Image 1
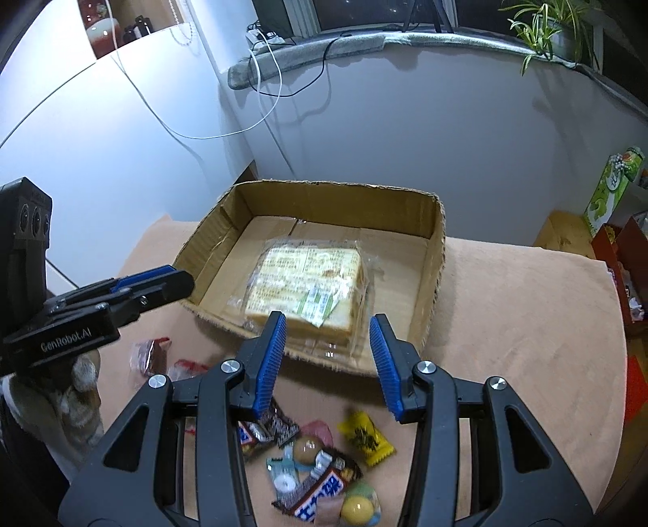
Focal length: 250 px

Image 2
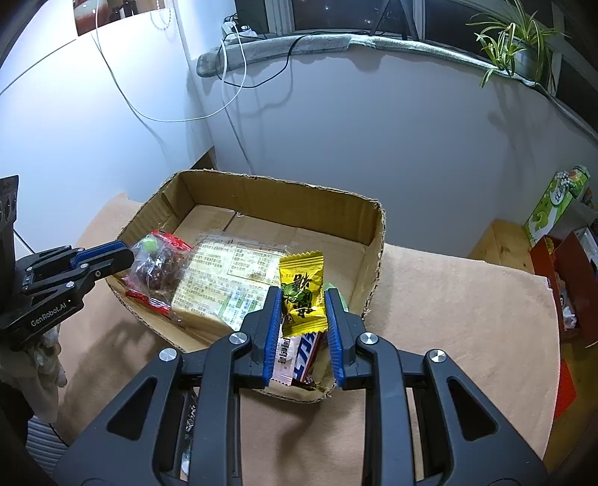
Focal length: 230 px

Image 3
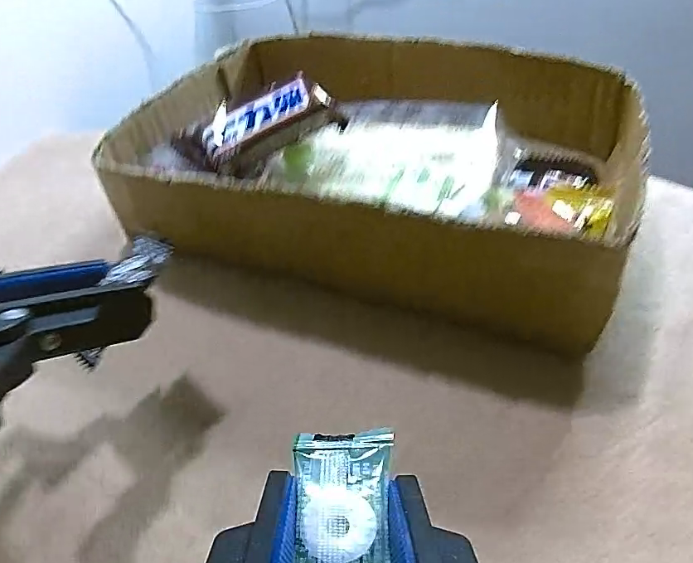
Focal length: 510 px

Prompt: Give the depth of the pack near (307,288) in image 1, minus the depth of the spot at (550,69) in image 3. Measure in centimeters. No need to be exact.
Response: -5 centimetres.

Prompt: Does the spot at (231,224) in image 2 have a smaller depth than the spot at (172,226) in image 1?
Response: Yes.

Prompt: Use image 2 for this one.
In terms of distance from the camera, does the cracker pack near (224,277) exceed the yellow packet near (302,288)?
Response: Yes.

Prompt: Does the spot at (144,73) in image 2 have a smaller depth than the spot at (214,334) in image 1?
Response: No.

